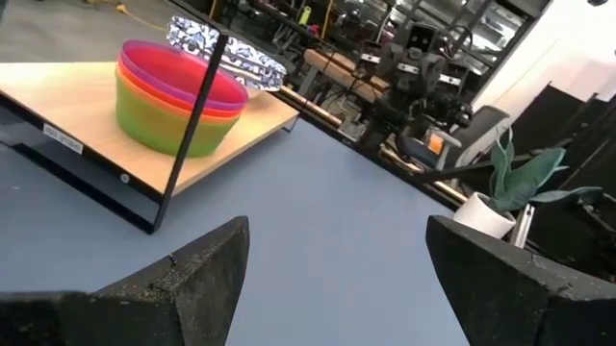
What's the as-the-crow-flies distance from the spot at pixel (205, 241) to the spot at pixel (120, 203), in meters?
Best guess: 0.243 m.
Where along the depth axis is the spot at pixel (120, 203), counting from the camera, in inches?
11.0 in from the camera.
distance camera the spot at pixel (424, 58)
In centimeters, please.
The depth is 55.2 cm.
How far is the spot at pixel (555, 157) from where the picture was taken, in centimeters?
55.2 cm or so.
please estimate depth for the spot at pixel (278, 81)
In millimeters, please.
535 mm, roughly.
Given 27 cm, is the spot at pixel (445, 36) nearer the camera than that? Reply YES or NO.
NO
